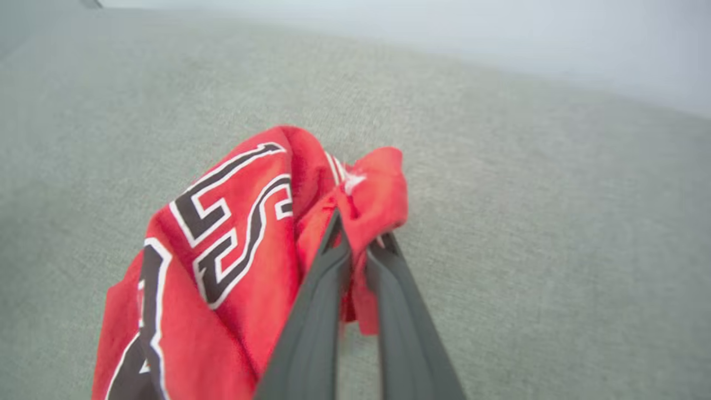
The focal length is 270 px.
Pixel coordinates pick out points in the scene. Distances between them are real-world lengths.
measured distance the spot at [71, 257] to the spot at [81, 198] = 5.5 cm
nearer of the spot at [635, 122] and the spot at [50, 282] = the spot at [50, 282]
dist the spot at [469, 34] to the spot at [532, 185] = 30.5 cm
